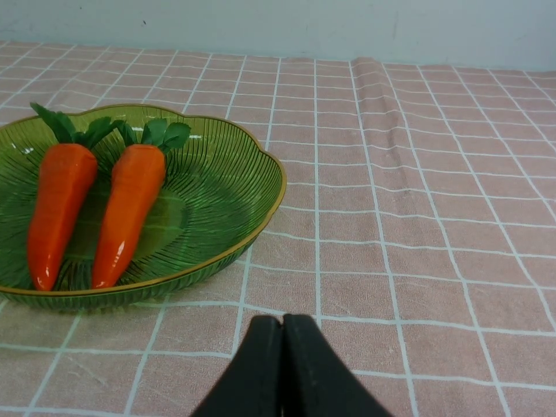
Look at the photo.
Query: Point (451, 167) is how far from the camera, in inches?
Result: roughly 19.1in
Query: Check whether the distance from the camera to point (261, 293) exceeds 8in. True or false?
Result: true
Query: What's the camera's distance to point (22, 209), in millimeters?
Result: roughly 379mm
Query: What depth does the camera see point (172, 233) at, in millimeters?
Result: roughly 373mm
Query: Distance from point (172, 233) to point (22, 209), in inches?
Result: roughly 4.4in
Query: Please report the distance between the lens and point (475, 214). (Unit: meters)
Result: roughly 0.420m
